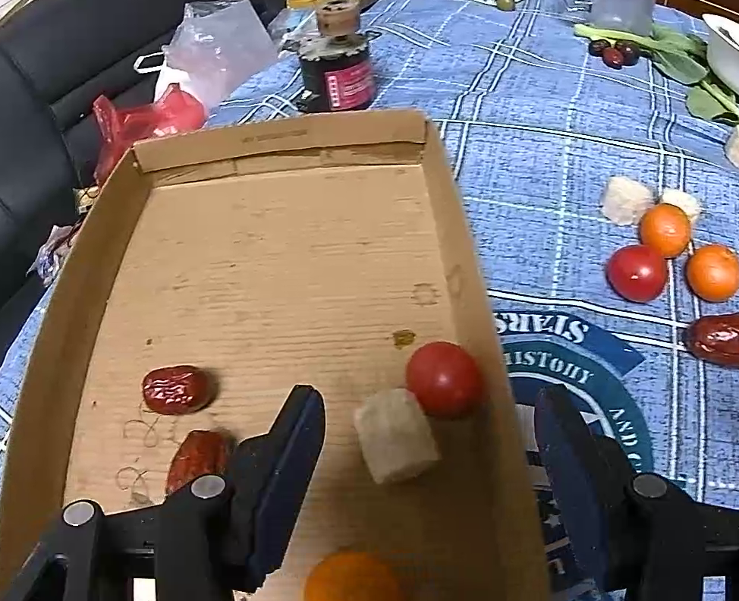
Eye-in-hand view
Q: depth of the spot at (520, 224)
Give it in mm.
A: 262 mm
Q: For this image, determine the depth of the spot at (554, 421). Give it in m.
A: 0.098 m
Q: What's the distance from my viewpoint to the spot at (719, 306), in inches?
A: 8.2 in
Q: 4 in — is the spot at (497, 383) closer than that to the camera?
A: no
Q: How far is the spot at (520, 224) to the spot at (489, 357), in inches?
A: 4.5 in
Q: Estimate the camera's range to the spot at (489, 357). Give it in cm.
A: 18.0 cm
